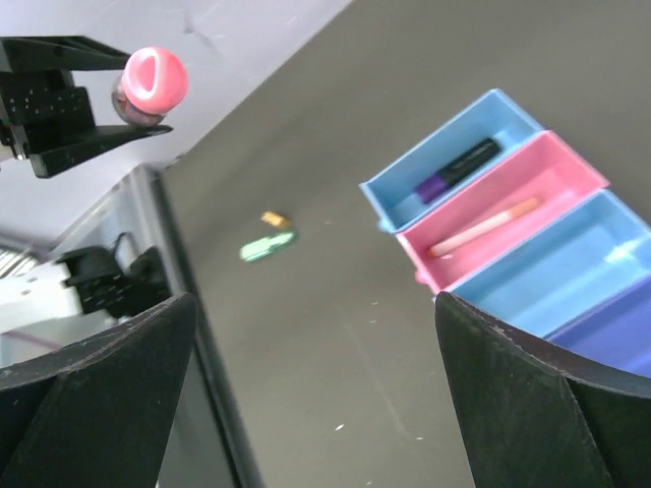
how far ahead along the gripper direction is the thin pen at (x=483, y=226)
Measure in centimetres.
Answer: I'd say 20.8 cm.
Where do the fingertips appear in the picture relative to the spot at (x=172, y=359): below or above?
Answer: In the picture, the fingertips are above the spot at (x=172, y=359).
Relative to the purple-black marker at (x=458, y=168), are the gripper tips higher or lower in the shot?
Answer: The gripper tips are lower in the shot.
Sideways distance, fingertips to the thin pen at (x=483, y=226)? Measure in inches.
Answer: It comes to 6.8 in right.
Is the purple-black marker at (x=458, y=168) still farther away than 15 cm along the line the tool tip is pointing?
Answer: yes
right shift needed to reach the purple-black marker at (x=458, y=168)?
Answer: yes
